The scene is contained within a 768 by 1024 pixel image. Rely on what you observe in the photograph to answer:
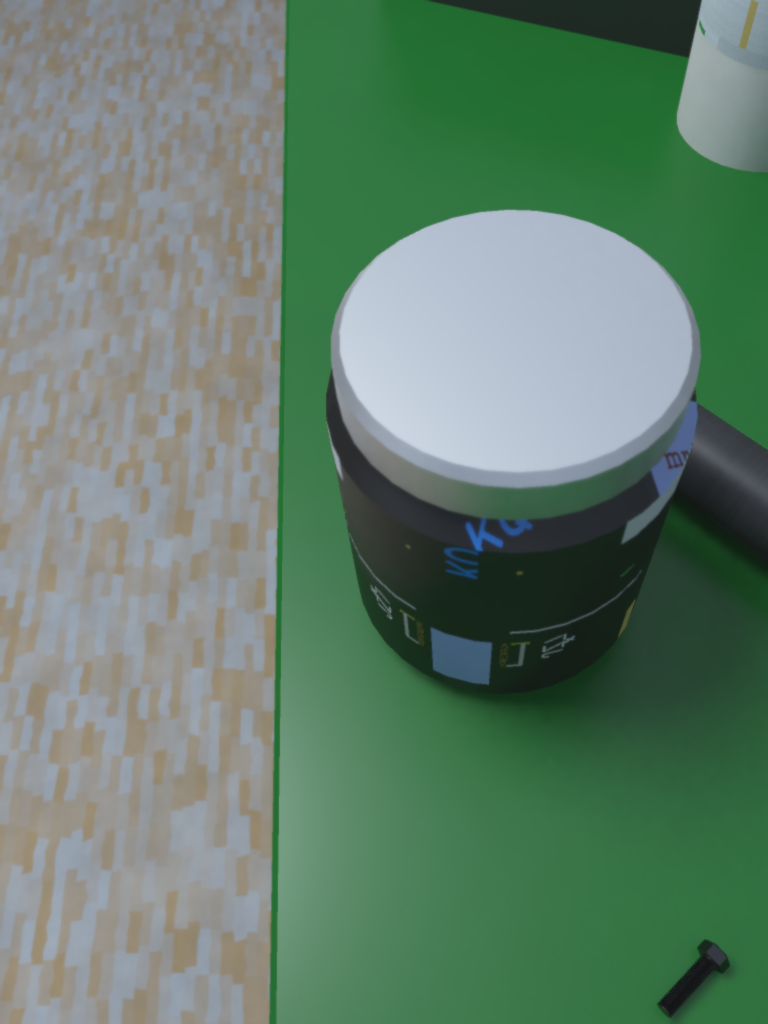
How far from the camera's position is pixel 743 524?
0.829 feet

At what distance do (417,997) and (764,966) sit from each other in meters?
0.078

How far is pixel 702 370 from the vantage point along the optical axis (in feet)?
0.992

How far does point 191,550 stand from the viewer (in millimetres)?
1229

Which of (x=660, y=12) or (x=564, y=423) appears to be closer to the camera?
(x=564, y=423)

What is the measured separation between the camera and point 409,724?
0.246 meters

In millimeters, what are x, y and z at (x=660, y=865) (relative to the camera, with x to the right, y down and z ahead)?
(66, 84, 224)

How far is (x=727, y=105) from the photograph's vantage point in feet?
1.100

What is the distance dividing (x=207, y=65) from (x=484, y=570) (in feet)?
6.141

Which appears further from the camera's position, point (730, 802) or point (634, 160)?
point (634, 160)

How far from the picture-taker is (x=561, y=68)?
39.2cm

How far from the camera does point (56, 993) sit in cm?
96.0

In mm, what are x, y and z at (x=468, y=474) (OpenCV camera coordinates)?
(15, -7, 168)

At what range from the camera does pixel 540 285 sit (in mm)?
190

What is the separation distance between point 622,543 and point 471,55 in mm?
292

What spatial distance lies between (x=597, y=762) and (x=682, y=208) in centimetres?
21.1

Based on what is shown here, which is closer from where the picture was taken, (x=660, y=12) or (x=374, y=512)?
(x=374, y=512)

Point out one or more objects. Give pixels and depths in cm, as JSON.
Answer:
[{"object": "bolt", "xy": [694, 976], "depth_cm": 20.7}]
